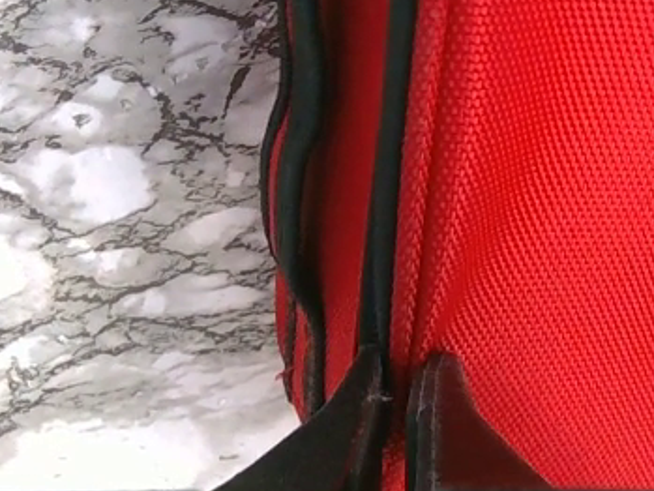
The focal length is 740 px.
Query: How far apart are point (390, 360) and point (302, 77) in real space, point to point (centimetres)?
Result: About 6 cm
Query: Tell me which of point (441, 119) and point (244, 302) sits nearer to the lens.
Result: Point (441, 119)
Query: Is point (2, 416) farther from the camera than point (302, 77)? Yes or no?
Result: Yes
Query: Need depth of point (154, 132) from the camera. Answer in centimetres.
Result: About 21 cm
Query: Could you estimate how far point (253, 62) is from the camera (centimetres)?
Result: About 20 cm
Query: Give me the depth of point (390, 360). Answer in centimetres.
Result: About 13 cm
